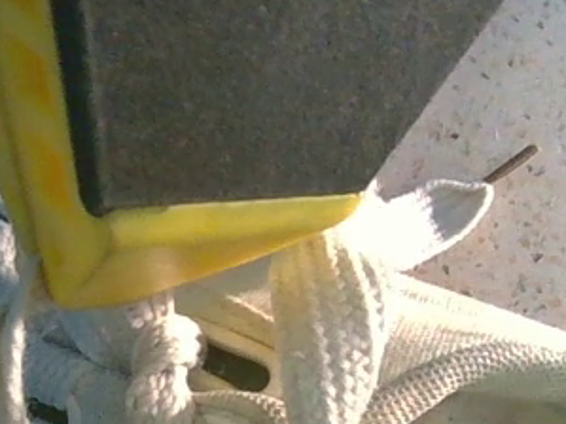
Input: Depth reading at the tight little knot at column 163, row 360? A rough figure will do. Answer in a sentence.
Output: Its depth is about 0.11 m.
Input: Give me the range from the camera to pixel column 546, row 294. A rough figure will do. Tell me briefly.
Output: 0.21 m, roughly.
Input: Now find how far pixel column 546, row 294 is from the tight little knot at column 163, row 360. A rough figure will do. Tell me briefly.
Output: About 0.13 m.
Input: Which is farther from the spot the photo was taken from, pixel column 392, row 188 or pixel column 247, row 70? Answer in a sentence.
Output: Pixel column 392, row 188 is deeper.
